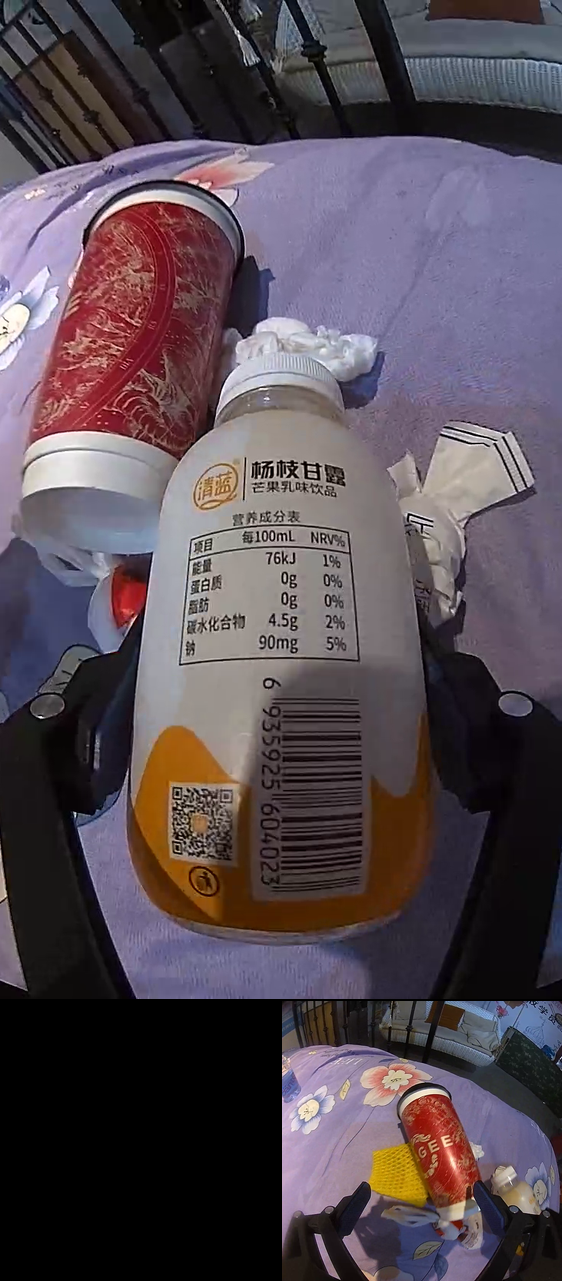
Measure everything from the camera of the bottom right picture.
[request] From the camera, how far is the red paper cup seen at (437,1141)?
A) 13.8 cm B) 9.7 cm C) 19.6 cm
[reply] A
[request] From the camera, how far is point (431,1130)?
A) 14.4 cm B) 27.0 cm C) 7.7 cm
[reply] A
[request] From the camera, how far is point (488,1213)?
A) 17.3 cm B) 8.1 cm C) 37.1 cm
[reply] B
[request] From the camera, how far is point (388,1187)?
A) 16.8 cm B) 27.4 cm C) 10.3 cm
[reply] A
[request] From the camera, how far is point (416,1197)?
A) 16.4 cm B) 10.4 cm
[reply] A
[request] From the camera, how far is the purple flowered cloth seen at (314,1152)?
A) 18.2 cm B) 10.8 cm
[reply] A
